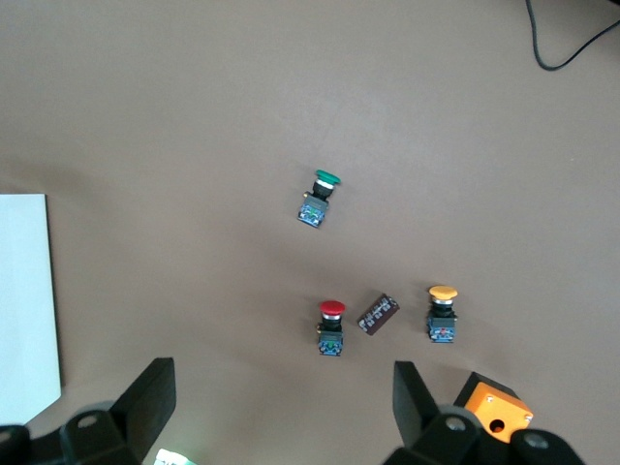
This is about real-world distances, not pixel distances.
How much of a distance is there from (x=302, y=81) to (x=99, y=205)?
1.237ft

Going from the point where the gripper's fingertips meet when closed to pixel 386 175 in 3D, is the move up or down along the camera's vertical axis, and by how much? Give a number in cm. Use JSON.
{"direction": "up", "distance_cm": 14.5}

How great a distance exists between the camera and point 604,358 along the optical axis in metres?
0.56

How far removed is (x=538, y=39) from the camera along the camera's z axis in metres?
0.51

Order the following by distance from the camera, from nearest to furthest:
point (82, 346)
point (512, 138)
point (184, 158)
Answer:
point (512, 138)
point (184, 158)
point (82, 346)

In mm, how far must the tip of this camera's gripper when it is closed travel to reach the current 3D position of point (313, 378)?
475

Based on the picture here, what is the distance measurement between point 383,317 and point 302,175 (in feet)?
0.80

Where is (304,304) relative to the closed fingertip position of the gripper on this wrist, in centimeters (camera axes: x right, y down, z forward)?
(-0.1, 5.1, 42.7)

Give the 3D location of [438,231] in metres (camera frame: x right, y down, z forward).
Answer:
(0.187, -0.004, 0.556)

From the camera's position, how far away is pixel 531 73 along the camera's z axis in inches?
20.27

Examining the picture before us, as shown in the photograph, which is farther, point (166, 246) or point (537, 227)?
point (166, 246)

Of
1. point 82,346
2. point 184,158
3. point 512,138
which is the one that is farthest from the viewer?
point 82,346

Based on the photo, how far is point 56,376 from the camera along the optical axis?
629 mm

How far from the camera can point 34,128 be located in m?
0.59

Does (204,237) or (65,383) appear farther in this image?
(65,383)

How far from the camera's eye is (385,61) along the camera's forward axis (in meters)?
0.53

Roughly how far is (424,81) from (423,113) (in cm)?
4.4

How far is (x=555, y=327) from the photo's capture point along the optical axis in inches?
22.04

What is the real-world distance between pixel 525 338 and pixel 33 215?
0.79m

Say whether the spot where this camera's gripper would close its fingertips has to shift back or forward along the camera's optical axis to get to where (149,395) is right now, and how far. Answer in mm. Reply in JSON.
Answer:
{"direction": "back", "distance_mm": 37}

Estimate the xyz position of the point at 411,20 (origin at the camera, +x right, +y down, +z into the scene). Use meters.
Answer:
(0.138, -0.298, 0.519)

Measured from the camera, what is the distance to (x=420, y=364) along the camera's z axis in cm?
58.6

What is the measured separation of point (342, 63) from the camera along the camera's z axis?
21.08 inches

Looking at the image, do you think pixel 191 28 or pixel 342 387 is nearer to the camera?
pixel 191 28

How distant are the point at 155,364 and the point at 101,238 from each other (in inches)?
21.52

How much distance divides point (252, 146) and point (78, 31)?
317mm

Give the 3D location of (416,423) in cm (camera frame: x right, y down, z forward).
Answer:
(3.2, 5.9, 11.7)
